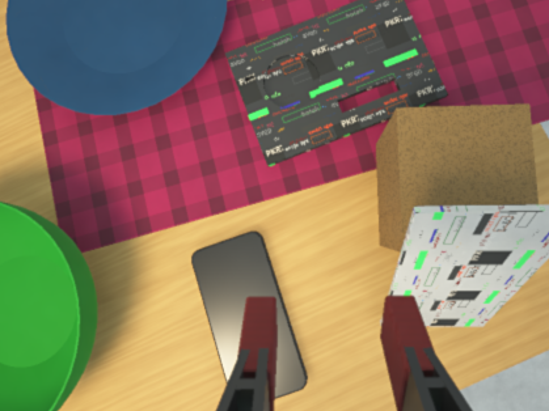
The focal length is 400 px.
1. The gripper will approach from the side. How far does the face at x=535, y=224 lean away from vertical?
approx. 30°
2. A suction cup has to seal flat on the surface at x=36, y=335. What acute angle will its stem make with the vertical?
approx. 0°
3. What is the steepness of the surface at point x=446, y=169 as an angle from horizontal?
approx. 0°
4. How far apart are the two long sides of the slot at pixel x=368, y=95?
approx. 13 mm
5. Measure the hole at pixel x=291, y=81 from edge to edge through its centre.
approx. 54 mm
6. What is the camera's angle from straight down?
approx. 8°
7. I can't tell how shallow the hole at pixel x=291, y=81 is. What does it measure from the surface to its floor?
approx. 4 mm
